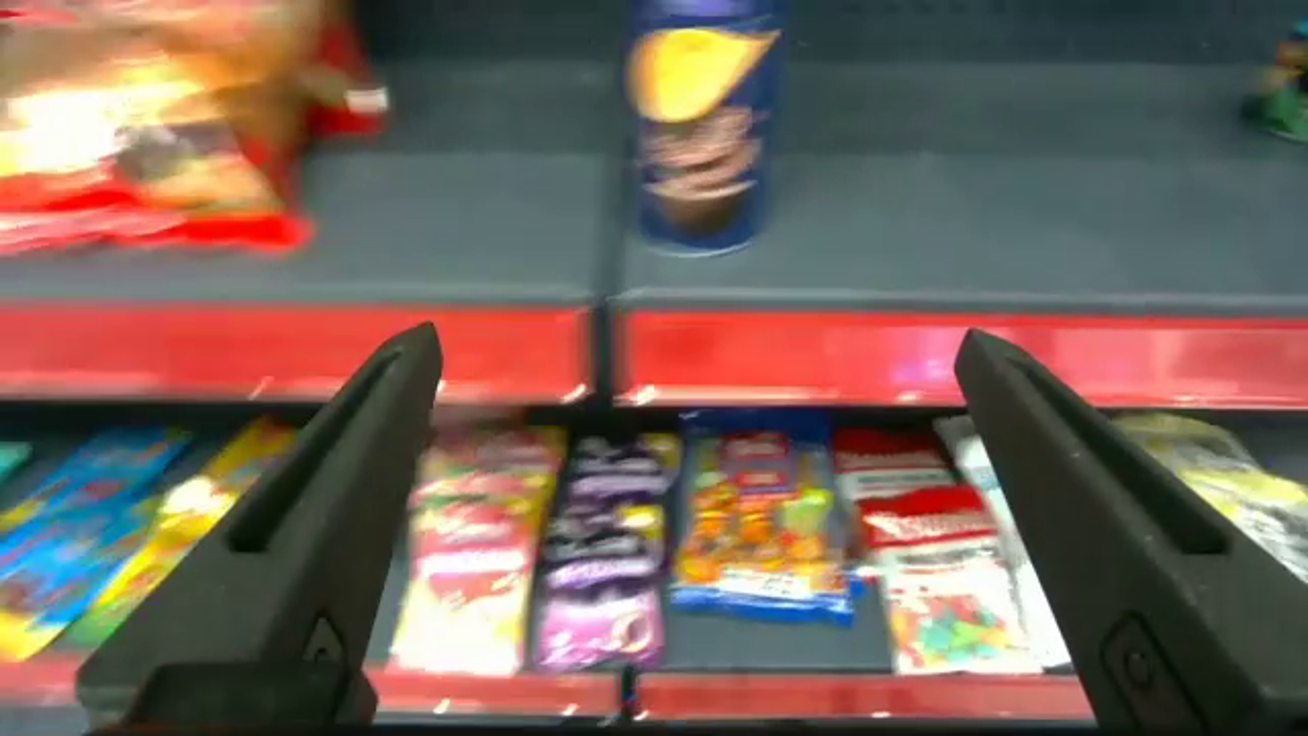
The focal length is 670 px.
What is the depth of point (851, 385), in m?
0.291
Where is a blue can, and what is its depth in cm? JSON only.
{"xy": [706, 43], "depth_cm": 24.5}
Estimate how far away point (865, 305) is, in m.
0.284
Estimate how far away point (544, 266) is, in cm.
30.7
